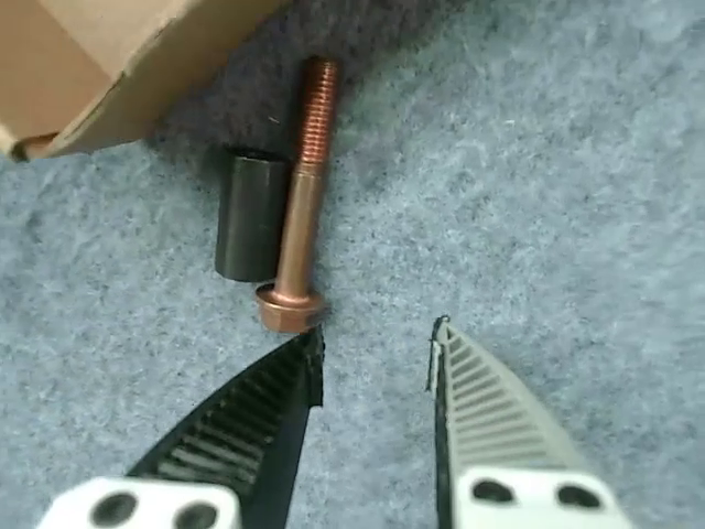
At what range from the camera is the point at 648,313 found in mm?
146

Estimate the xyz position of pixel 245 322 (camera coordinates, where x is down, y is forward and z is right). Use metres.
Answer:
(0.019, 0.159, -0.034)

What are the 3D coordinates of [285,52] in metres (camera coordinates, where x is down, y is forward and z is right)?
(-0.056, 0.132, -0.018)

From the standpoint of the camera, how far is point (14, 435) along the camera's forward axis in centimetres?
18.3

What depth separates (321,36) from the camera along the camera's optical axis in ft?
0.428

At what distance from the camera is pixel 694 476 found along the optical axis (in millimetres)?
163

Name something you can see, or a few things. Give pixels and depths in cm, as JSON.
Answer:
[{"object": "short black cylindrical sleeve", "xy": [252, 215], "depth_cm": 13.2}]

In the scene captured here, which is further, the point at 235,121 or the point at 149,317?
the point at 149,317

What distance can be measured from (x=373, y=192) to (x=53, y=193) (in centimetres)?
9.7

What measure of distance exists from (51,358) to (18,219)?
0.048m

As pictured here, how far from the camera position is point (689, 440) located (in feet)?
0.520

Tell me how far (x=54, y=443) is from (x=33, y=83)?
5.28 inches

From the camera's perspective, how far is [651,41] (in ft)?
0.407

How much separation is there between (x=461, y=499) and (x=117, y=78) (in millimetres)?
92

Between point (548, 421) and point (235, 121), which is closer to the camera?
point (548, 421)

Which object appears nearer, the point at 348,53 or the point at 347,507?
the point at 348,53

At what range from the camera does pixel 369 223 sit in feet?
0.477

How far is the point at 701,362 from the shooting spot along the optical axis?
150 mm
